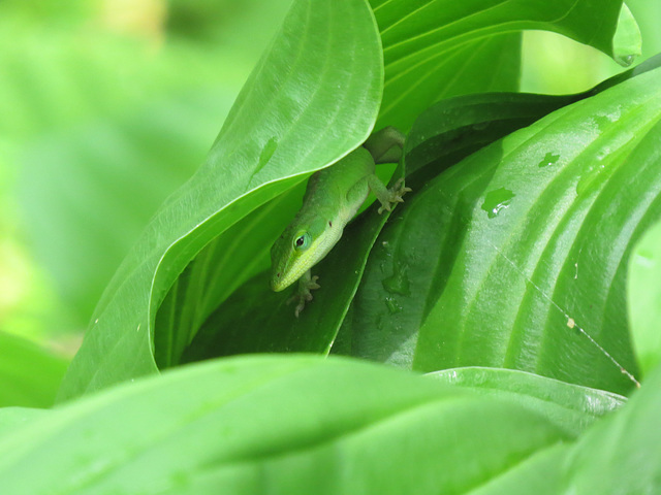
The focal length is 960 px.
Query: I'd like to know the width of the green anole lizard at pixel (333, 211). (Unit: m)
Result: roughly 0.010 metres
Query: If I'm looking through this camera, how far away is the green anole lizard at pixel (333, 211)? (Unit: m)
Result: 0.192 metres.
